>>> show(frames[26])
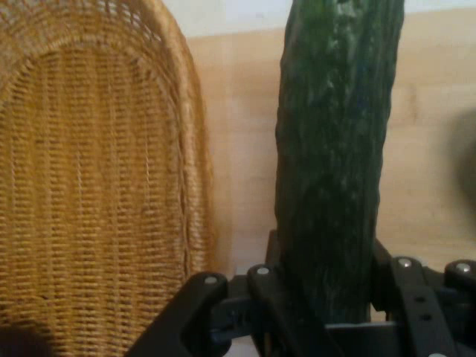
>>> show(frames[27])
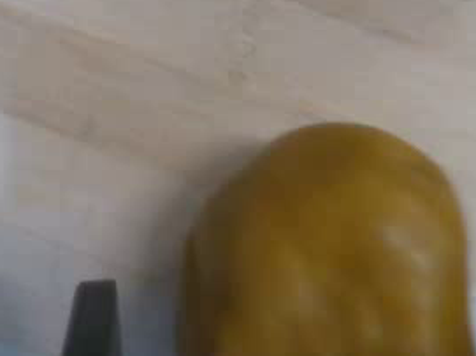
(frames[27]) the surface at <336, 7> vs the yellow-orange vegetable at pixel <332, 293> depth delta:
5.9 centimeters
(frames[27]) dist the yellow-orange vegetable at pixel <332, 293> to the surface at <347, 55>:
7.6 centimeters
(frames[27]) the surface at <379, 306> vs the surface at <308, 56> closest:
the surface at <379, 306>
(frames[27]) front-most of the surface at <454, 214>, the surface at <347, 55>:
the surface at <454, 214>
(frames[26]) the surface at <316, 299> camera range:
14.6 centimeters
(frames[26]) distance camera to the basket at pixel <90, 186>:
33.1 centimeters
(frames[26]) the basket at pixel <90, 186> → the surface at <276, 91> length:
15.2 centimeters
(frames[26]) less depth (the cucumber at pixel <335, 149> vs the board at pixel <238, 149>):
the cucumber
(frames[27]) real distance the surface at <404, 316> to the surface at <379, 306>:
0.4 centimeters
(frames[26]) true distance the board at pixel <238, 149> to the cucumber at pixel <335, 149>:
17.5 centimeters
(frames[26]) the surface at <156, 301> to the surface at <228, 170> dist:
10.3 centimeters
